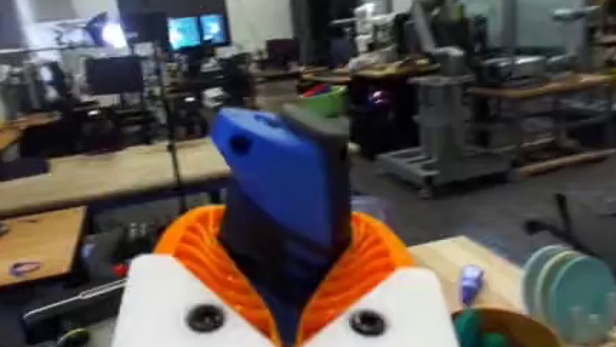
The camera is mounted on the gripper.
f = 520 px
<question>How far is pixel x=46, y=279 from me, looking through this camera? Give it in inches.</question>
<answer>About 52.7 in.</answer>
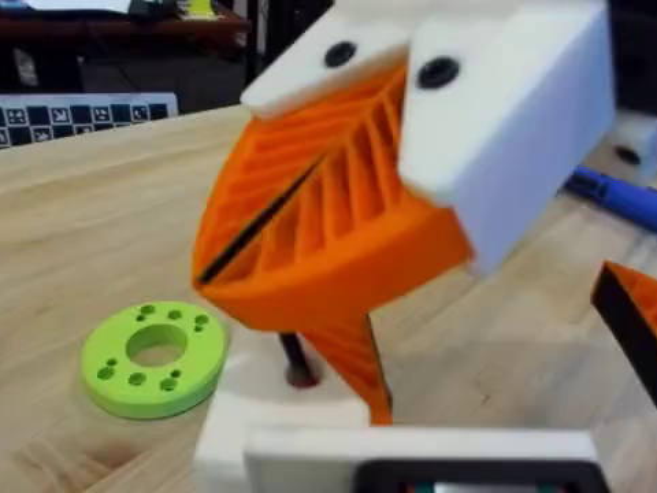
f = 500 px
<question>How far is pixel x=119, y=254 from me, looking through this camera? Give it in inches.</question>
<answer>About 17.3 in.</answer>
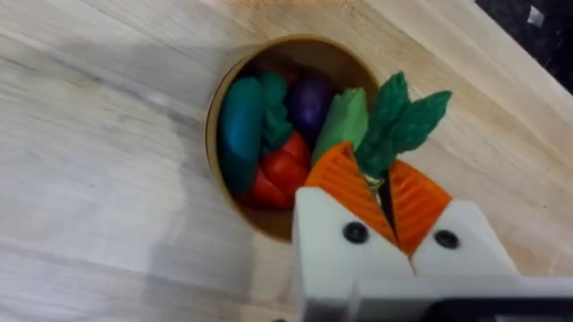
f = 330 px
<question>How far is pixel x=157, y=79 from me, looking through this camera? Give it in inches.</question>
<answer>About 11.0 in.</answer>
